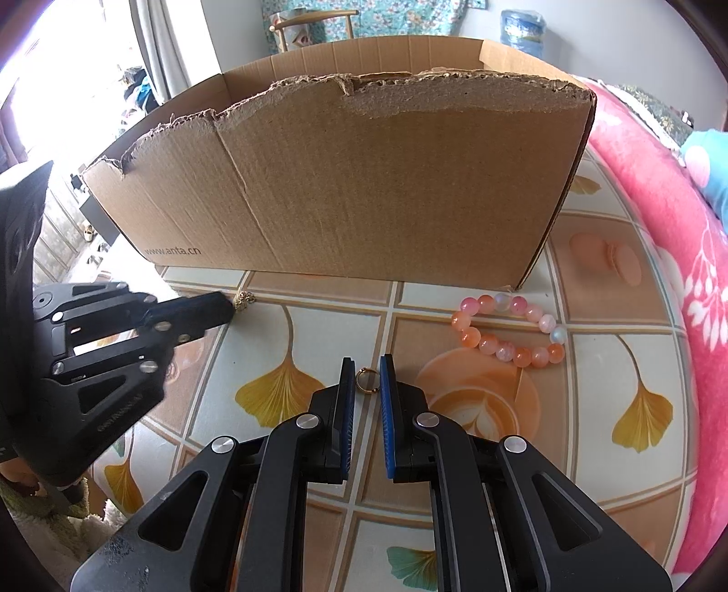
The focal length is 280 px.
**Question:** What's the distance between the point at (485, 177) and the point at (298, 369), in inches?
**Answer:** 4.6

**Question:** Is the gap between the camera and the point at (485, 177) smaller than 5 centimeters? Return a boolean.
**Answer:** false

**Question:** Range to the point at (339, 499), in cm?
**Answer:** 9.6

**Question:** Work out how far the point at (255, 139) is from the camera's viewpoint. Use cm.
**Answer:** 8.7

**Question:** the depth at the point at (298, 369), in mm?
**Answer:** 132

